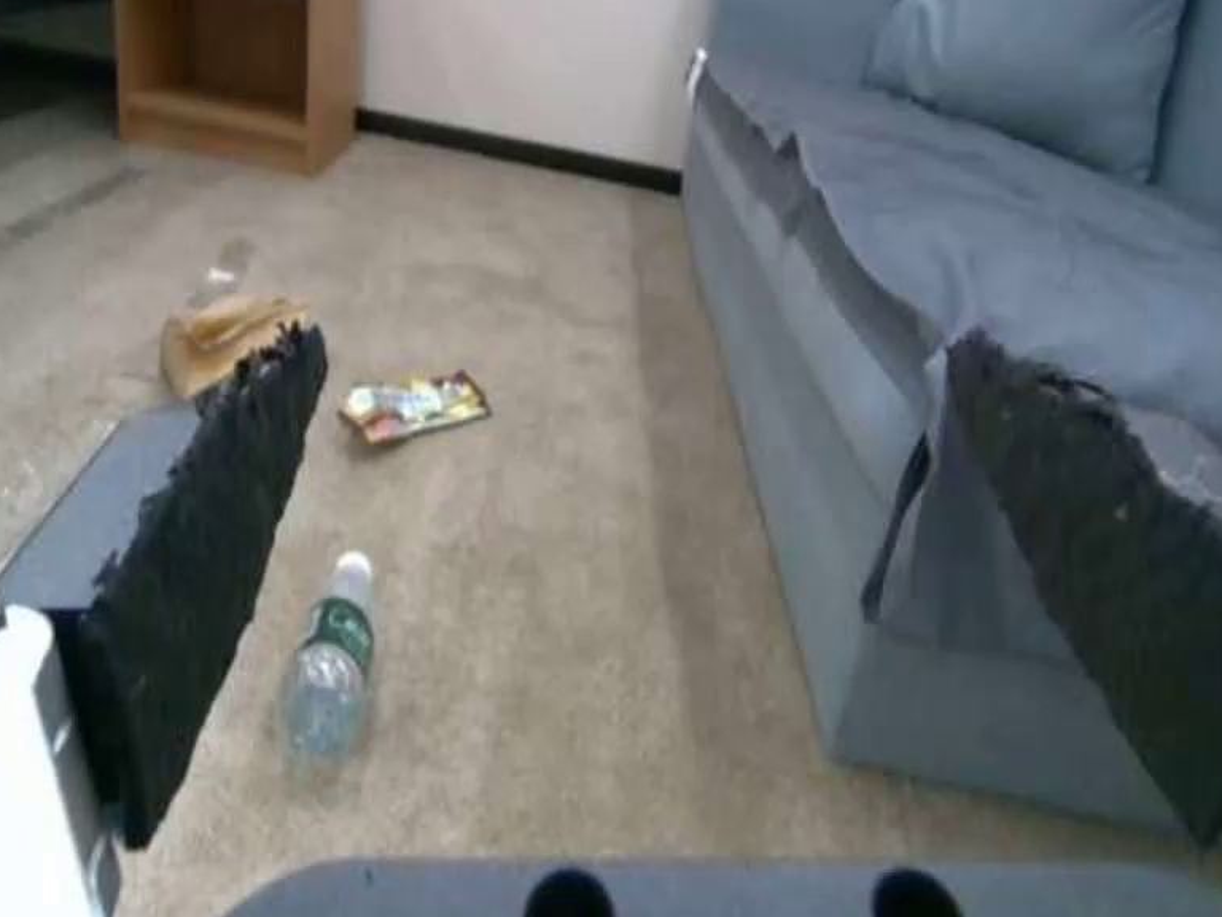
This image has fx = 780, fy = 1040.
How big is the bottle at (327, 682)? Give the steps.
True span ≈ 16.0 cm
Edge pixels: (318, 757), (345, 554)
Span in the image = √((345 − 318)² + (757 − 554)²) = 205 px
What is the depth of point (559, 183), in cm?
186.3
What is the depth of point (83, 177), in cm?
137.4
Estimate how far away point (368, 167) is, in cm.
172.1
